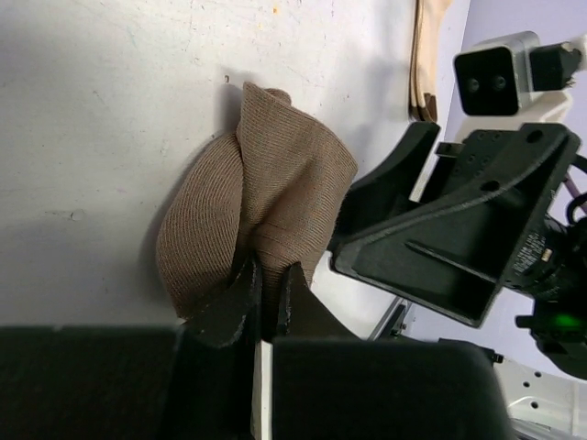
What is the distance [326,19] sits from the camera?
0.635 ft

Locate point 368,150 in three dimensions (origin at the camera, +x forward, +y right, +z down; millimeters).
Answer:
(298, 63, -59)

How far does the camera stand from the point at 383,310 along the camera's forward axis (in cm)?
49.8

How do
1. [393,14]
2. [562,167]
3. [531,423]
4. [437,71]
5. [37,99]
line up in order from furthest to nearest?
[437,71]
[531,423]
[393,14]
[562,167]
[37,99]

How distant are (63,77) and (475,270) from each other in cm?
17.5

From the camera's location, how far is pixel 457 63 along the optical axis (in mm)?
229

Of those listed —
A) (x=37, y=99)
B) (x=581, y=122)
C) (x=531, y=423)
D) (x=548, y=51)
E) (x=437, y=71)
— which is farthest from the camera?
(x=581, y=122)

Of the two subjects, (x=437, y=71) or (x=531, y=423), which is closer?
(x=531, y=423)

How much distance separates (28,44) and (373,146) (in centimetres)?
26.2

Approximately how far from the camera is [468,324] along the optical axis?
0.546 feet

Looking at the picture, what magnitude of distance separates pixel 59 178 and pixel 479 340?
2.709 ft

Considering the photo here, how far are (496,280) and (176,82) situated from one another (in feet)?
0.522

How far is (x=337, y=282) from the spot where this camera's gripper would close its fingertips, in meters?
0.164

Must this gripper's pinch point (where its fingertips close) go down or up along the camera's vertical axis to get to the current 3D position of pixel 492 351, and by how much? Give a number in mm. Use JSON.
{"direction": "down", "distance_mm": 147}

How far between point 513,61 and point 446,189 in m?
0.079

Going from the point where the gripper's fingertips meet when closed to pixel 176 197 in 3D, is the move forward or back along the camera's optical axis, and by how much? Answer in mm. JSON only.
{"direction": "back", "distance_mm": 24}

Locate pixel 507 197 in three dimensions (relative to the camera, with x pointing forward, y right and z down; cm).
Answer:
(16.4, 9.9, -1.1)

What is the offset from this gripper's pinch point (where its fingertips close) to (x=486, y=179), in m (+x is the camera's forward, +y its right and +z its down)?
(0.014, 0.095, -0.037)

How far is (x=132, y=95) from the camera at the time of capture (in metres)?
0.106

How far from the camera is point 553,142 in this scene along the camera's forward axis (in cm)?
15.6

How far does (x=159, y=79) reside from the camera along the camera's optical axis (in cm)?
11.3

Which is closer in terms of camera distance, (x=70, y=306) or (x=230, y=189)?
(x=70, y=306)

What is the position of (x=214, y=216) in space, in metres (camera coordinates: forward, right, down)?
(0.127, -0.028, -0.002)

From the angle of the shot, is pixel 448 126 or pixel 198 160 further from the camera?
pixel 448 126

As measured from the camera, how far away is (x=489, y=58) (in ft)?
0.688

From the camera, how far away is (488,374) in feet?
0.108

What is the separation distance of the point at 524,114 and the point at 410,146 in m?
0.067
